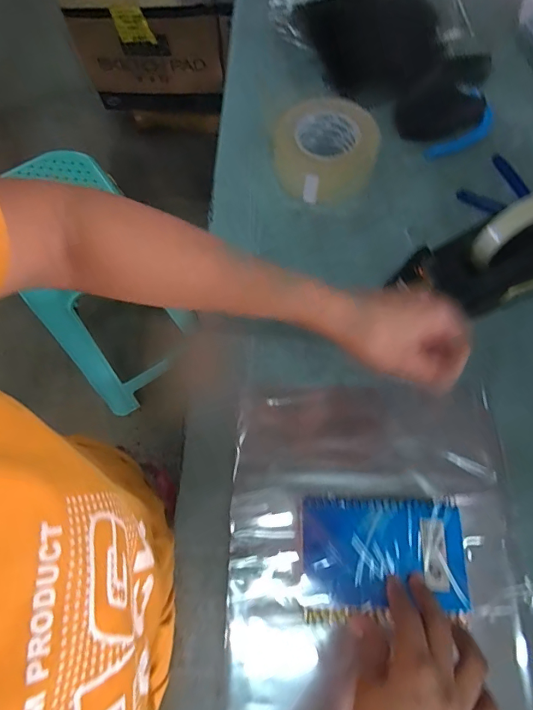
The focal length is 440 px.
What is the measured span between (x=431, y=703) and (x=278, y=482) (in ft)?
0.71

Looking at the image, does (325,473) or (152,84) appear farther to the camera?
(152,84)

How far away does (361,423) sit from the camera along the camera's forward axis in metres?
0.47

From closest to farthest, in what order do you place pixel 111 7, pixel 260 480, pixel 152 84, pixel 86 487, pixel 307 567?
1. pixel 86 487
2. pixel 307 567
3. pixel 260 480
4. pixel 111 7
5. pixel 152 84

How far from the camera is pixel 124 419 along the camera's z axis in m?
1.34

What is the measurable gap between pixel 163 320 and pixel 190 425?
1067mm

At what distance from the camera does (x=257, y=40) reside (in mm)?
708

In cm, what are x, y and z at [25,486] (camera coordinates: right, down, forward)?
(-9.7, 5.3, 17.7)

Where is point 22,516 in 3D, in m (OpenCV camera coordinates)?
(-0.097, 0.065, 0.175)

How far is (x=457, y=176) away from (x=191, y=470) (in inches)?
20.77

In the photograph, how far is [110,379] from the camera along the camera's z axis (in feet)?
3.85

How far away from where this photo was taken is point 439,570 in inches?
13.66

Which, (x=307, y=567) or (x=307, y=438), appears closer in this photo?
(x=307, y=567)

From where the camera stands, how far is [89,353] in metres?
1.08

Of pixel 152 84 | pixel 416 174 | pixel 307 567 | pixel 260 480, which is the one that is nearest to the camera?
pixel 307 567

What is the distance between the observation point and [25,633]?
17.5 centimetres

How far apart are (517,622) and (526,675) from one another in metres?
0.04

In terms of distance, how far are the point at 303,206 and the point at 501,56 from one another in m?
0.47

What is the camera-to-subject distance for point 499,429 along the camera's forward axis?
0.44 m

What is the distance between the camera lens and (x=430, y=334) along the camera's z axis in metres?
0.32

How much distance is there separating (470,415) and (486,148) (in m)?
0.41

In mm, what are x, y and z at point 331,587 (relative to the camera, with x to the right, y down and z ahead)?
(51, 185, 349)

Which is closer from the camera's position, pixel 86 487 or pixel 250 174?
pixel 86 487
